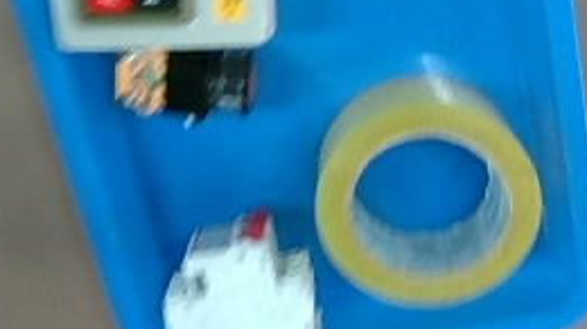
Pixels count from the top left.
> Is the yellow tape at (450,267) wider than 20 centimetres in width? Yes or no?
no
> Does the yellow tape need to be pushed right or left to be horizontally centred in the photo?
left
